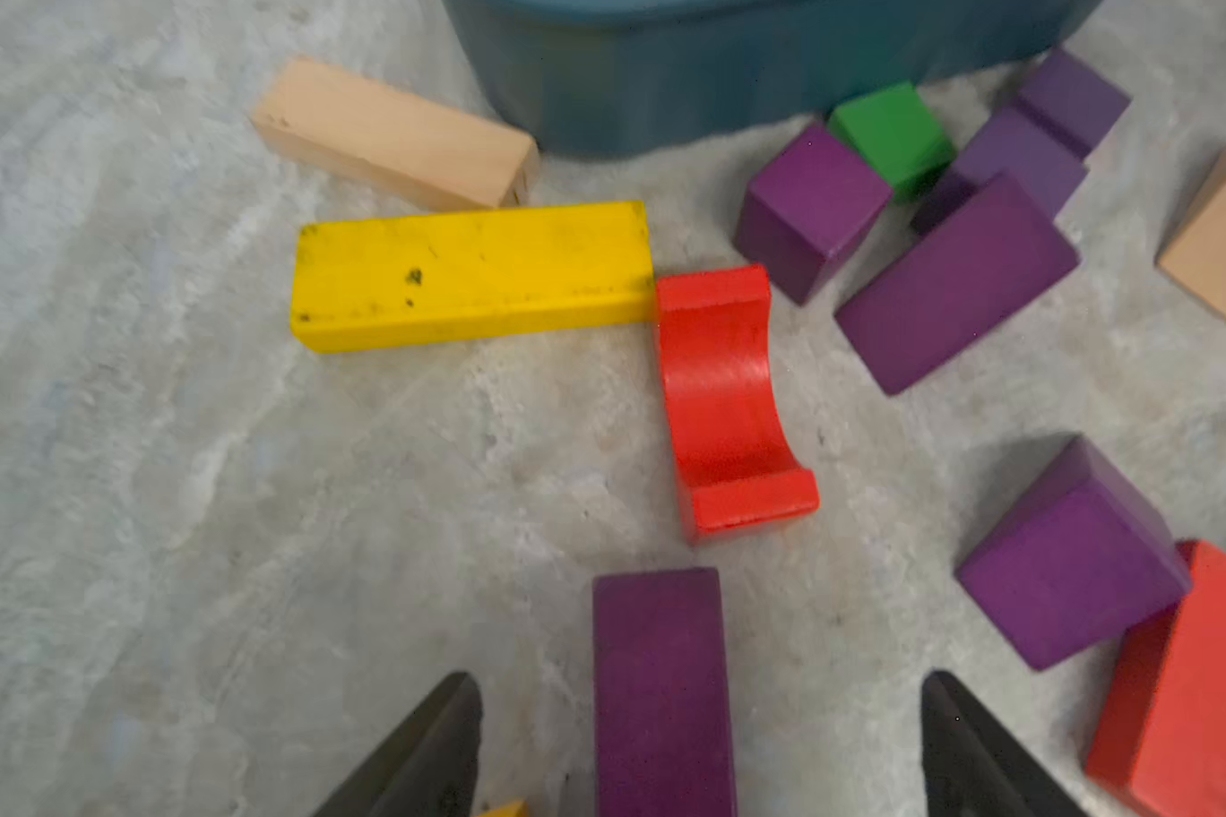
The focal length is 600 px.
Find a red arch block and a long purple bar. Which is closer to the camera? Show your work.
Red arch block: at (725, 402), depth: about 15.0 cm
Long purple bar: at (662, 735), depth: about 12.3 cm
Depths: 12.3 < 15.0
Answer: long purple bar
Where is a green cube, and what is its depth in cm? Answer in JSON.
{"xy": [893, 135], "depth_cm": 18.3}
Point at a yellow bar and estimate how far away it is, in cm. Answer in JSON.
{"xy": [470, 277], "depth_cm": 15.4}
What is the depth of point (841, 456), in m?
0.16
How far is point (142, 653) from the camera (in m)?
0.13
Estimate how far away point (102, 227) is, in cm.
16.6
